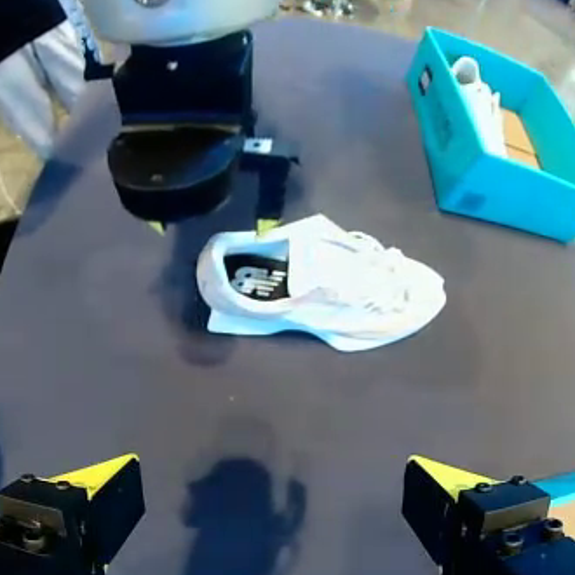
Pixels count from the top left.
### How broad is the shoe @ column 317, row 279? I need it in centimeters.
In reality, the shoe @ column 317, row 279 is 12.1 cm wide.

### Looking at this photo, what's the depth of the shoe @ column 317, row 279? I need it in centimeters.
The depth of the shoe @ column 317, row 279 is 35.0 cm.

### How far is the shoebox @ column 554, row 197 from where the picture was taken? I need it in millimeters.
The camera sees the shoebox @ column 554, row 197 at a depth of 409 mm.

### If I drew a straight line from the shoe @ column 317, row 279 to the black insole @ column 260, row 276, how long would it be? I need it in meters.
The direct distance between the shoe @ column 317, row 279 and the black insole @ column 260, row 276 works out to 0.077 m.

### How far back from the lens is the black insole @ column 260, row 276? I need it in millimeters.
The black insole @ column 260, row 276 has a depth from the camera of 399 mm.

